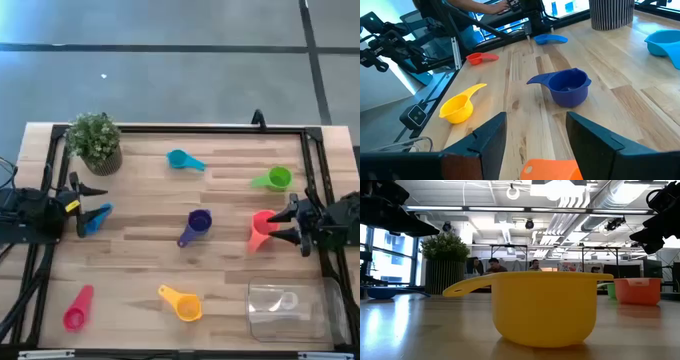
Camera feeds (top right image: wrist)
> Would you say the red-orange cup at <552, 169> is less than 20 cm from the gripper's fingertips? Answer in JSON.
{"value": true}
